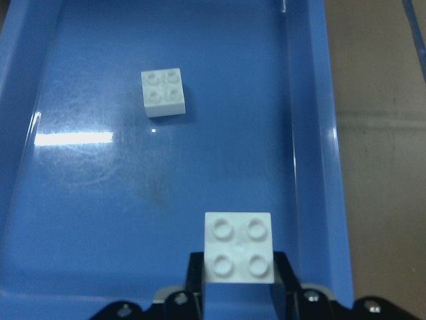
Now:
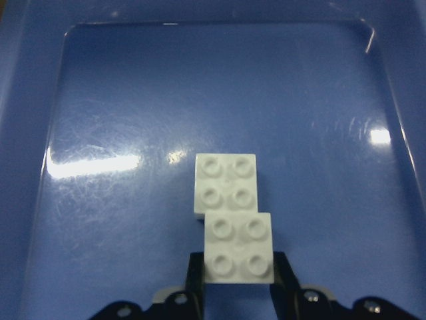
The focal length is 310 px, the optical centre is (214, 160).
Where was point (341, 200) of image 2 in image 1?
[239, 105]
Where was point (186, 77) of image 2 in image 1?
[147, 20]
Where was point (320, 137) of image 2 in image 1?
[233, 66]
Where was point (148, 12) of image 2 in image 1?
out of view
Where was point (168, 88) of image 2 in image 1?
[134, 26]
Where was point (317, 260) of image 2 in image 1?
[217, 138]
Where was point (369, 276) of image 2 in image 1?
[248, 150]
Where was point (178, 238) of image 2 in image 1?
[129, 118]
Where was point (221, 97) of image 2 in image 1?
[170, 34]
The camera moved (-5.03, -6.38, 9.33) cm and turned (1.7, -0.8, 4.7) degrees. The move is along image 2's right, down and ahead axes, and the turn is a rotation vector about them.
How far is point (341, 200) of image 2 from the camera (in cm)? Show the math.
Match in image 1: (239, 105)
Lens distortion: small
With the camera's turn undone = (239, 105) rotated by (-1.7, 0.8, -4.7) degrees = (239, 112)
Parallax in x = 239 - 341 = -102 px
Pixels from centre = 239 - 214 = 25 px
Depth = (focal length · move right - pixels from centre · move ahead) / parallax = (310 · (-5.03) - 25 · 9.33) / (-102) = (-1559.3 - 233.25) / (-102) = -1792.55 / (-102) = 17.6 cm
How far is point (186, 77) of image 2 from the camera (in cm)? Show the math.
Match in image 1: (147, 20)
Lens distortion: small
With the camera's turn undone = (147, 20) rotated by (-1.7, 0.8, -4.7) degrees = (142, 37)
Parallax in x = 142 - 186 = -44 px
Pixels from centre = 142 - 214 = -72 px
Depth = (focal length · move right - pixels from centre · move ahead) / parallax = (310 · (-5.03) - (-72) · 9.33) / (-44) = (-1559.3 - (-671.76)) / (-44) = -887.54 / (-44) = 20.2 cm
